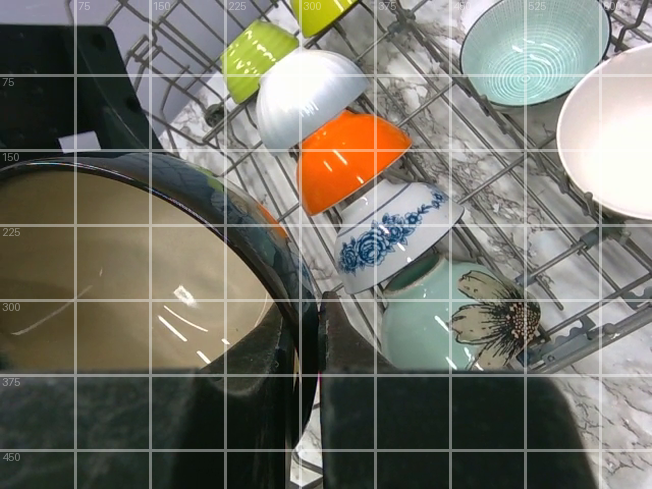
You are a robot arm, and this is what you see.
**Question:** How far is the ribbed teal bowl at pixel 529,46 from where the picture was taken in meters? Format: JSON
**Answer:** {"result_m": 0.355}

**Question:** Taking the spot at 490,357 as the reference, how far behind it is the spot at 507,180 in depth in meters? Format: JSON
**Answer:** {"result_m": 0.150}

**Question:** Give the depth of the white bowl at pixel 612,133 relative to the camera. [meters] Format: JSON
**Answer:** {"result_m": 0.269}

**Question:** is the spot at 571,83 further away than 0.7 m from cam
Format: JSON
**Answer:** {"result": false}

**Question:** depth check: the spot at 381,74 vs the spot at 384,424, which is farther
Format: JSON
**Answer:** {"result": "spot at 381,74"}

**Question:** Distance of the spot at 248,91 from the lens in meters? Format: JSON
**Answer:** {"result_m": 0.444}

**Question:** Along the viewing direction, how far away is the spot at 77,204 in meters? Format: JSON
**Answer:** {"result_m": 0.127}

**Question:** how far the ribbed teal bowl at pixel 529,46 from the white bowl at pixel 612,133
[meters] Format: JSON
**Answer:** {"result_m": 0.135}

